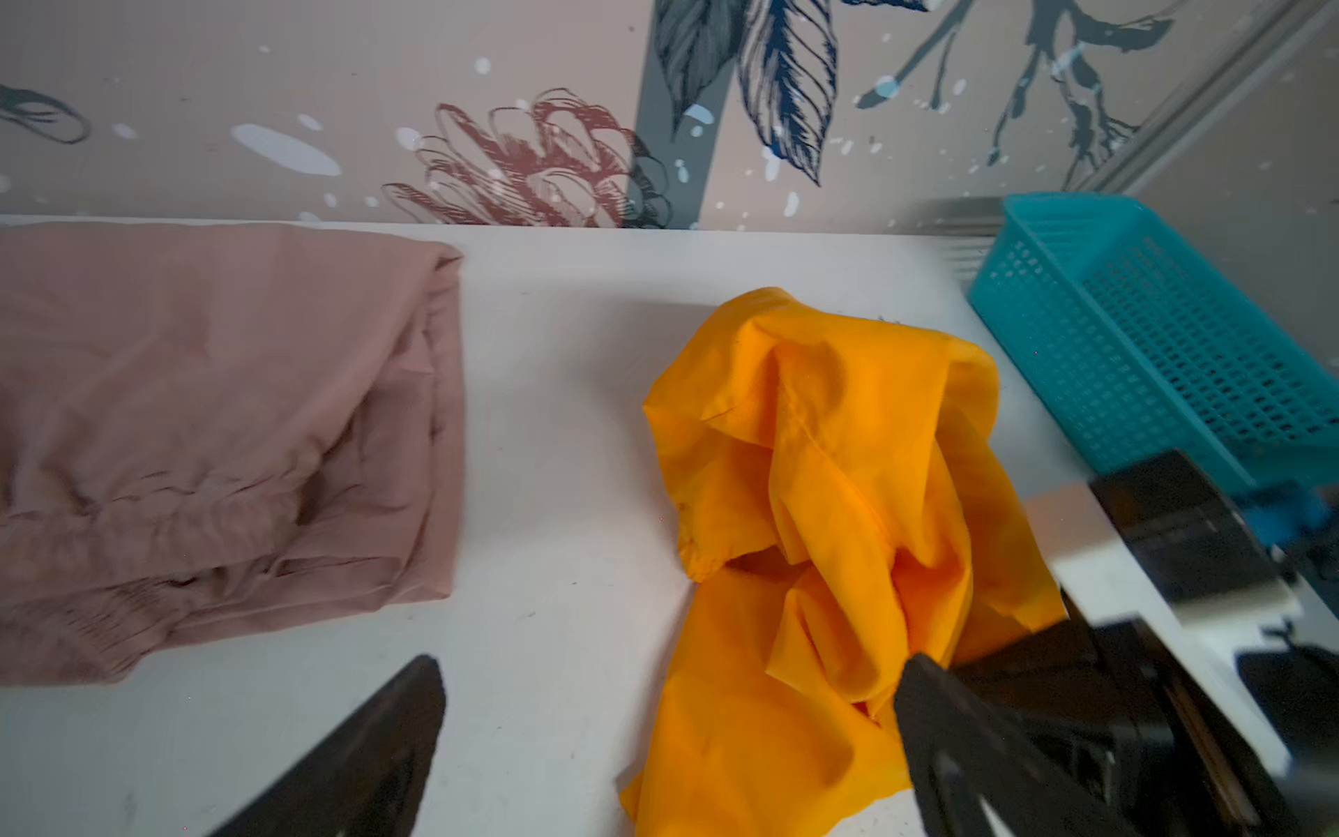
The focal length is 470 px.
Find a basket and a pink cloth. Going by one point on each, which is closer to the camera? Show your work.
Basket: at (1155, 318), depth ≈ 56.3 cm
Pink cloth: at (234, 390), depth ≈ 28.1 cm
Comparison: 28.1 < 56.3
Answer: pink cloth
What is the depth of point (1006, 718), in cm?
18.6
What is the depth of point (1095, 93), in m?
0.533
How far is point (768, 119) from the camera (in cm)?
46.3
